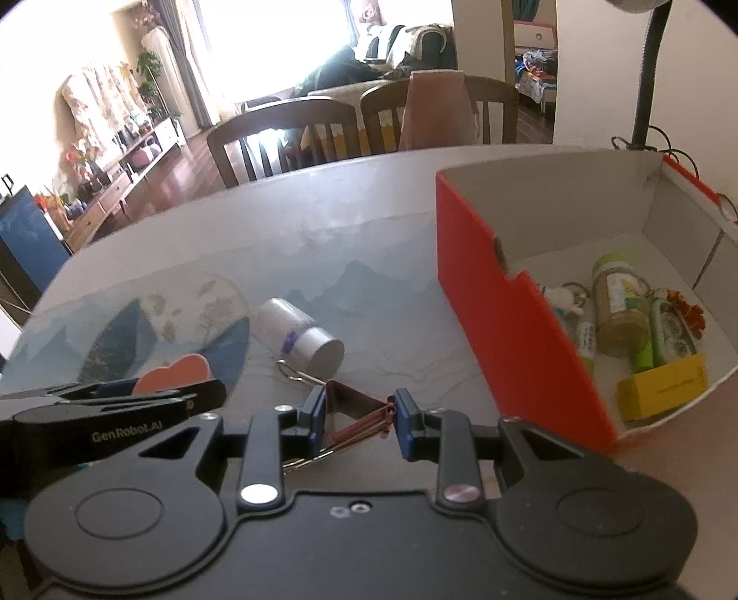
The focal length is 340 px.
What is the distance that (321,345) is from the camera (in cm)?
23.1

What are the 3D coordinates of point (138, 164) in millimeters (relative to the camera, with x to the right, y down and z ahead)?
(-2360, -1599, 2803)

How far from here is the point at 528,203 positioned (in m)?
0.256

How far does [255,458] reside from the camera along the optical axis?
0.068 meters

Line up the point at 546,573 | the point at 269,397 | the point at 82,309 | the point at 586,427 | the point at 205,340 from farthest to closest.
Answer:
1. the point at 82,309
2. the point at 205,340
3. the point at 269,397
4. the point at 586,427
5. the point at 546,573

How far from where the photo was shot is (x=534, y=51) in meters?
2.284

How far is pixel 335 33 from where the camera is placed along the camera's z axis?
3234 millimetres

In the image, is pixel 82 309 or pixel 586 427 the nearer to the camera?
pixel 586 427

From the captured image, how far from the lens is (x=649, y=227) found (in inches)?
11.16

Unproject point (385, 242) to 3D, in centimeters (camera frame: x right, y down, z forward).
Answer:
(2.4, -7.7, 35.2)

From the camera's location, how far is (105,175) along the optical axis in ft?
7.360

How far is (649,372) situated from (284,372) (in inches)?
10.63

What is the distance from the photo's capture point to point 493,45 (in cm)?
136.7

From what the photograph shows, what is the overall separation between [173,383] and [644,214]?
48.6 cm

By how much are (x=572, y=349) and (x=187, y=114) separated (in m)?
4.971

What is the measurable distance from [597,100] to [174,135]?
14.355ft

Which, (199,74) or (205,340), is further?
(199,74)

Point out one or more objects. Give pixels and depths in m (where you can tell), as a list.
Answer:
- pink binder clip (357, 415)
- yellow box (665, 385)
- white pill bottle (300, 334): 0.239 m
- open red box (502, 318): 0.179 m
- jar (617, 304): 0.200 m
